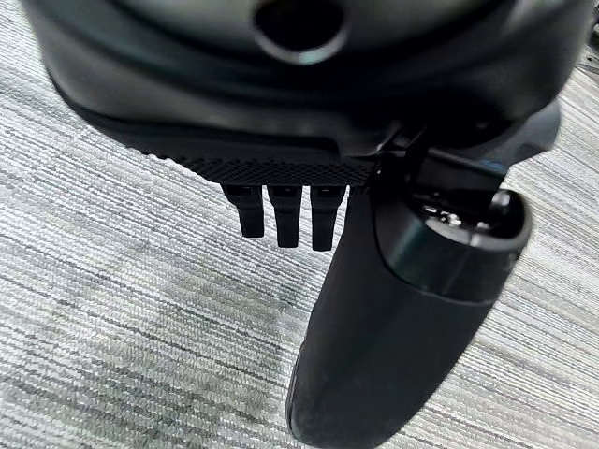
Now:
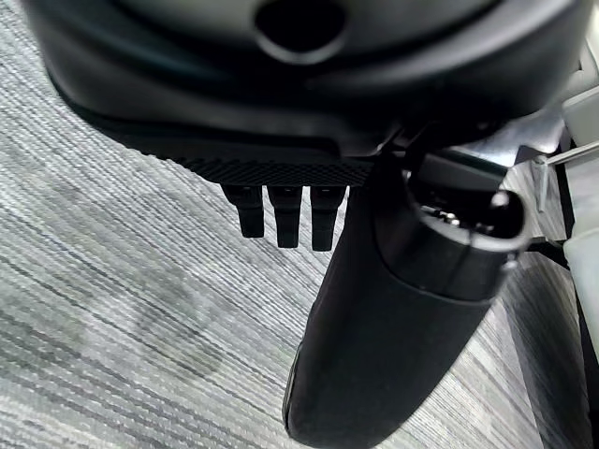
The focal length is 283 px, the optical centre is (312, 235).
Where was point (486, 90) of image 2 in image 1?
on the gripper
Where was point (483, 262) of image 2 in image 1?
on the gripper
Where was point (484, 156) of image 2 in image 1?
moved
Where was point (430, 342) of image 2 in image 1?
on the gripper
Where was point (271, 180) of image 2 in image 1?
on the gripper
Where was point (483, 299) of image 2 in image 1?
on the gripper
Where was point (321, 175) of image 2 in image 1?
on the gripper
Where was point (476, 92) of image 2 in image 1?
on the gripper
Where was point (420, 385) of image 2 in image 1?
on the gripper
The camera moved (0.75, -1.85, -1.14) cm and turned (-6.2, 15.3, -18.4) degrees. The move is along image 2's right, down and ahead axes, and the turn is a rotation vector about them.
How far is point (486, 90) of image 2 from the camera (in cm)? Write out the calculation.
Same point in image 1: it moves with the camera, so can't triangulate
Estimated depth ≈ 5.1 cm
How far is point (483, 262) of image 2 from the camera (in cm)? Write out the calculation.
Same point in image 1: it moves with the camera, so can't triangulate
Estimated depth ≈ 6.0 cm
